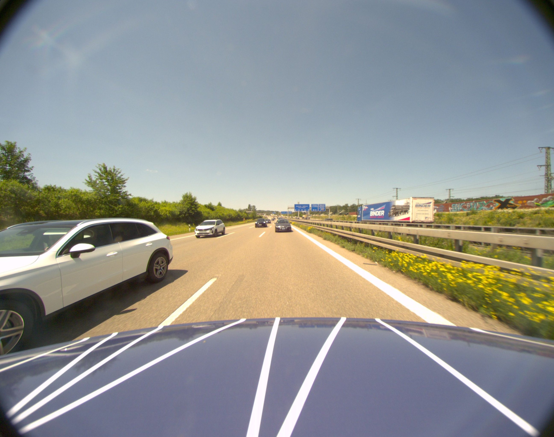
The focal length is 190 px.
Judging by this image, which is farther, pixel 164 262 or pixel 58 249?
pixel 164 262

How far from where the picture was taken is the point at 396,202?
84.4 ft

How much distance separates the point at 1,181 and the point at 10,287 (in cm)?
2603

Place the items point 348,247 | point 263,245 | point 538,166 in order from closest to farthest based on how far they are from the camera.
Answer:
point 348,247, point 263,245, point 538,166

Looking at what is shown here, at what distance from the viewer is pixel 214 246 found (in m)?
12.4

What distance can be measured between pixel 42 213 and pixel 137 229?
2663 centimetres

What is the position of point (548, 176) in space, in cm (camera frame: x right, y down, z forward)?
(4722, -768, 3392)

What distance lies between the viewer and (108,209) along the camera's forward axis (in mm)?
23881

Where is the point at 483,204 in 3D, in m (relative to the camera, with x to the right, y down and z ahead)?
(38.26, -3.00, 36.20)

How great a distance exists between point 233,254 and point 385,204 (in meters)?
26.4

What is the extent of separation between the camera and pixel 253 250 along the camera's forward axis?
33.5ft

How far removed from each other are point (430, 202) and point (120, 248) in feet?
83.3

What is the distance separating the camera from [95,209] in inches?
931

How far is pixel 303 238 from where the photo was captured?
15.1m

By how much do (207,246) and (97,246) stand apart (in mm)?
8577

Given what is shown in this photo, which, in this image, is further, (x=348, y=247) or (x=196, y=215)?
(x=196, y=215)

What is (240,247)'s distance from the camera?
1140 cm

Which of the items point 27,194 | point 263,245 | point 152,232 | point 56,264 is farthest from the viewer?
point 27,194

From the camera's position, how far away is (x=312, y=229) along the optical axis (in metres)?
19.0

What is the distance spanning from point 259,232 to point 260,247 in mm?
12308

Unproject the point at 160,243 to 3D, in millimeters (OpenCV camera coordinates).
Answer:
(-3129, 610, 5188)

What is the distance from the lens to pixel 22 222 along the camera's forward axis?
17.2 m

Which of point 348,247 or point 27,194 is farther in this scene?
point 27,194
